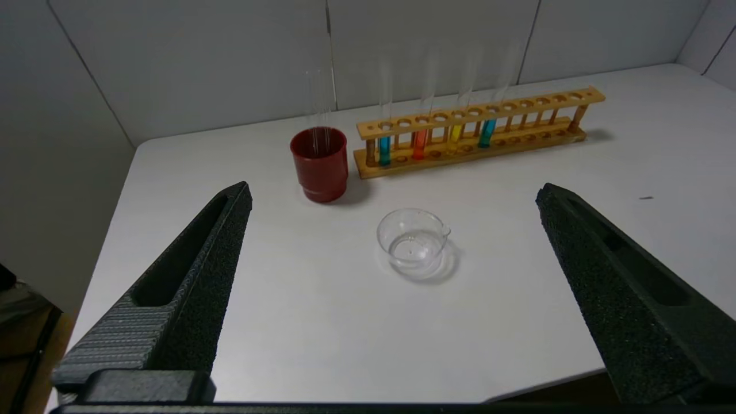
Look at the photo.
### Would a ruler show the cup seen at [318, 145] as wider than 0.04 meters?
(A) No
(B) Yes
B

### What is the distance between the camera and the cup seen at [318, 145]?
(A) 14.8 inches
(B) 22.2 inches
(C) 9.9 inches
B

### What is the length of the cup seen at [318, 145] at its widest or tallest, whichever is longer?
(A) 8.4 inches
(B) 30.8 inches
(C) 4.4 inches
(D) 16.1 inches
C

